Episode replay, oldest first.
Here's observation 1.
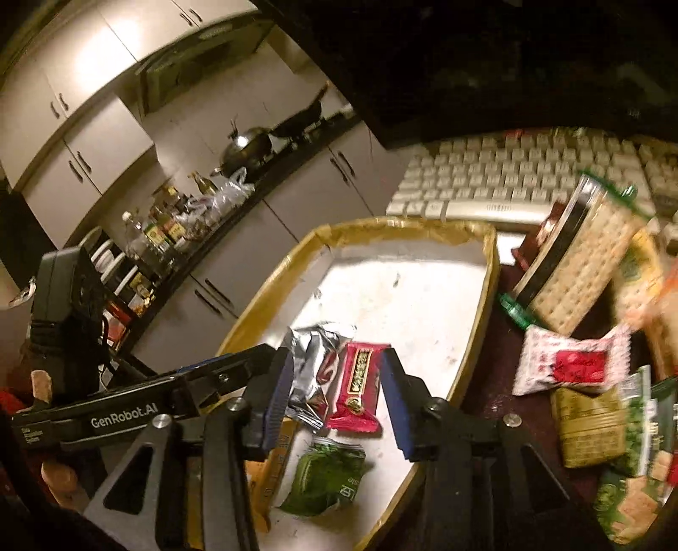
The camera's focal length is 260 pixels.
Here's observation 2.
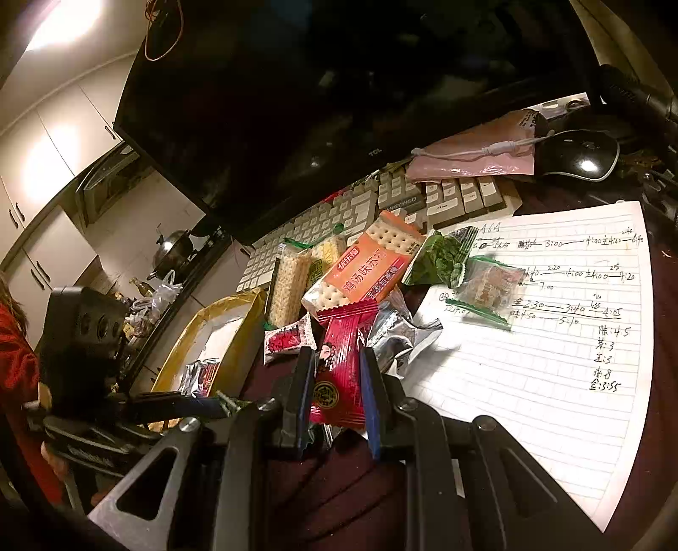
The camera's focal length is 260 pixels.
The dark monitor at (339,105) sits 26 centimeters from the camera.
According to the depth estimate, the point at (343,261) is 22 centimeters from the camera.
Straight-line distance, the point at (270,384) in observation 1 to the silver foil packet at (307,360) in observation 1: 11 centimeters.
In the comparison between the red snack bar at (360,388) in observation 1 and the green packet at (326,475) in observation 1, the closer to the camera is the green packet.
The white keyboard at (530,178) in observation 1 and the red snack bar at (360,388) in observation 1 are 23 centimeters apart.
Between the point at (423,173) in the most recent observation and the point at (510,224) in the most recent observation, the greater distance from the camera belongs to the point at (423,173) in the most recent observation.
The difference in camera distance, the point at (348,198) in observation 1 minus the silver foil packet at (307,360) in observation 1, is 88 centimeters.
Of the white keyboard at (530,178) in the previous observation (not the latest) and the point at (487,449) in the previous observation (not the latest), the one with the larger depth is the white keyboard at (530,178) in the previous observation (not the latest).
